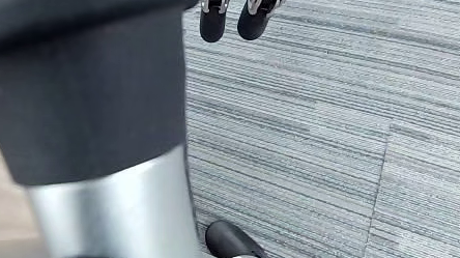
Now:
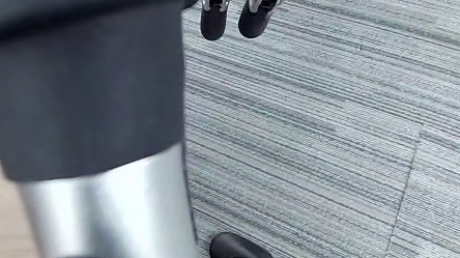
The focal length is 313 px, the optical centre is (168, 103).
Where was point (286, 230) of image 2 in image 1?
[267, 229]
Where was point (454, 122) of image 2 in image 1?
[422, 114]
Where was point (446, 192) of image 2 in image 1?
[420, 181]
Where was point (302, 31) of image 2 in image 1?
[272, 41]
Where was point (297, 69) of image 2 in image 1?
[270, 76]
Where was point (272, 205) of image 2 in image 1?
[253, 205]
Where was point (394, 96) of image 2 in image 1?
[362, 94]
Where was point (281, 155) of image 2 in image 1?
[259, 157]
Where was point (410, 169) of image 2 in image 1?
[383, 161]
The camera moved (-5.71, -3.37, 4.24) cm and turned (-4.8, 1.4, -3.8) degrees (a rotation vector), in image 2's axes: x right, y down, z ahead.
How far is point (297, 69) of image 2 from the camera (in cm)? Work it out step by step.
Same point in image 1: (270, 76)
Lens distortion: small
Without the rotation = (270, 76) rotated by (4.8, -1.4, 3.8) degrees = (265, 56)
Disparity in x = 265 - 297 = -32 px
Pixels from centre = 265 - 168 = 97 px
Depth = (focal length · move right - pixels from centre · move ahead) / disparity = (313 · (-5.71) - 97 · 4.24) / (-32) = (-1787.23 - 411.28) / (-32) = -2198.51 / (-32) = 68.7 cm
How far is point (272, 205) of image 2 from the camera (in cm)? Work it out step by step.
Same point in image 1: (253, 205)
Lens distortion: small
Without the rotation = (253, 205) rotated by (4.8, -1.4, 3.8) degrees = (237, 181)
Disparity in x = 237 - 272 = -35 px
Pixels from centre = 237 - 168 = 69 px
Depth = (focal length · move right - pixels from centre · move ahead) / disparity = (313 · (-5.71) - 69 · 4.24) / (-35) = (-1787.23 - 292.56) / (-35) = -2079.79 / (-35) = 59.4 cm
